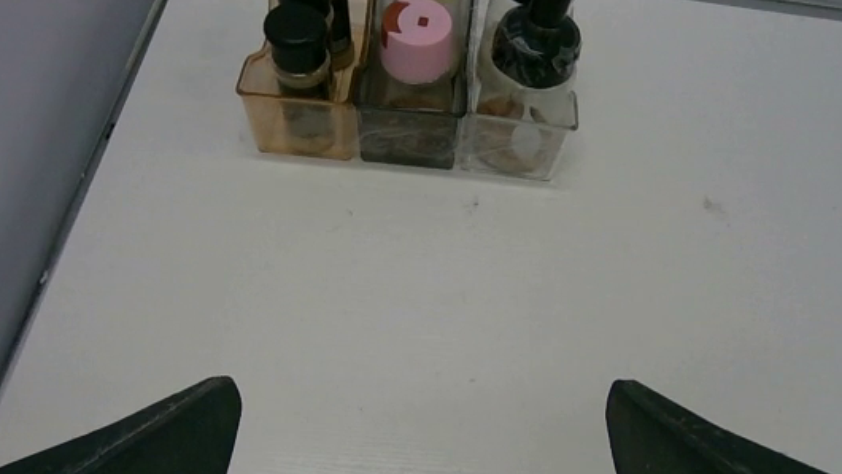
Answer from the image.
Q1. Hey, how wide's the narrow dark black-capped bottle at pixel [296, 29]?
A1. Approx. 0.036 metres.

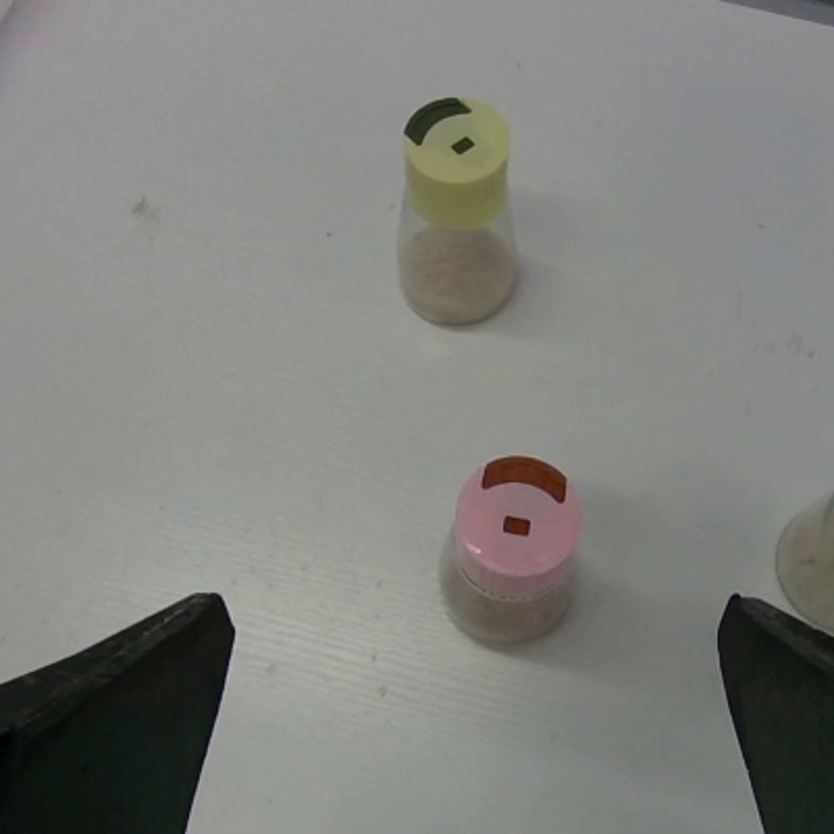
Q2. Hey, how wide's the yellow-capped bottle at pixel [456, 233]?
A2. Approx. 0.050 metres.

